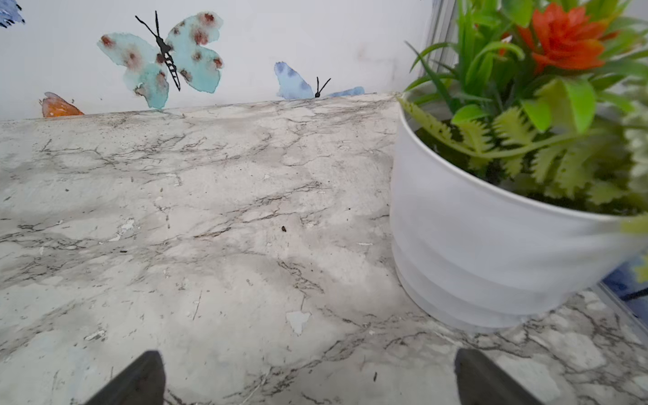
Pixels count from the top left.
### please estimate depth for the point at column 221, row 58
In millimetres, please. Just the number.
393

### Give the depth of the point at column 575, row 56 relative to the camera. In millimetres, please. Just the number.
114

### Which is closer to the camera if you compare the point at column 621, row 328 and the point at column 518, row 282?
point at column 518, row 282

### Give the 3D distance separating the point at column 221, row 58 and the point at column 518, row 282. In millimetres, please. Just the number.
396

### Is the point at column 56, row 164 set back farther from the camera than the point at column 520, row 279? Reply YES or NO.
YES

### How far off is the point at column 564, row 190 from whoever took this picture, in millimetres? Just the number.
127

